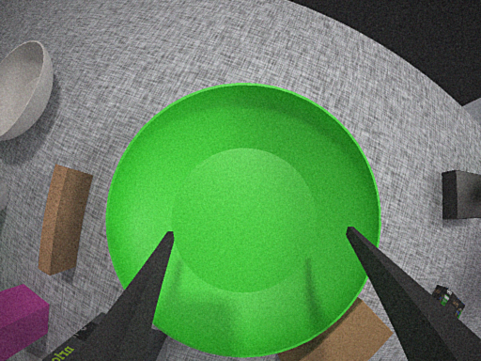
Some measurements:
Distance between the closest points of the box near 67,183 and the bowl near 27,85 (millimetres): 62 millimetres
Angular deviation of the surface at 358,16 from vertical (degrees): 0°
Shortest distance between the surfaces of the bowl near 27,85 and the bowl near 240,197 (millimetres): 110 millimetres
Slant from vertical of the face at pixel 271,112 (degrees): 41°
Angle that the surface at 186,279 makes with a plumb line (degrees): 60°
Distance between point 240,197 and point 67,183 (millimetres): 124 millimetres
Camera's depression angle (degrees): 82°
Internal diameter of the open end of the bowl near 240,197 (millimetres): 166 millimetres
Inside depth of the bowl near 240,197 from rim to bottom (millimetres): 36 millimetres
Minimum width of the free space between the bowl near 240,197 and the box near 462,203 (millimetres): 125 millimetres
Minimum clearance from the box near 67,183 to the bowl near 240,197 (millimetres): 42 millimetres
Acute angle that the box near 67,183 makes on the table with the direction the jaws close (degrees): 75°
